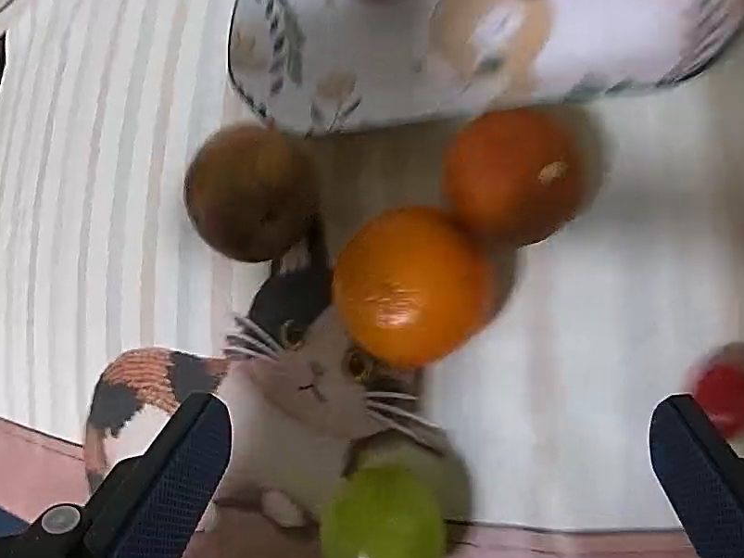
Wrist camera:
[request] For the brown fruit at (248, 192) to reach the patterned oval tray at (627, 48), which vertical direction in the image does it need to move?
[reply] up
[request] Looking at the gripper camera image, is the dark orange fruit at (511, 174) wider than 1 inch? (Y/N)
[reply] Y
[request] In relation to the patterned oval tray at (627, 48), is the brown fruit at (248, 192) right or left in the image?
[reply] left
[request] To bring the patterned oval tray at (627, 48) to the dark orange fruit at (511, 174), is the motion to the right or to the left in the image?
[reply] left
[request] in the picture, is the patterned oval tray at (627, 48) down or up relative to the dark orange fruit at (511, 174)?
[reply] up
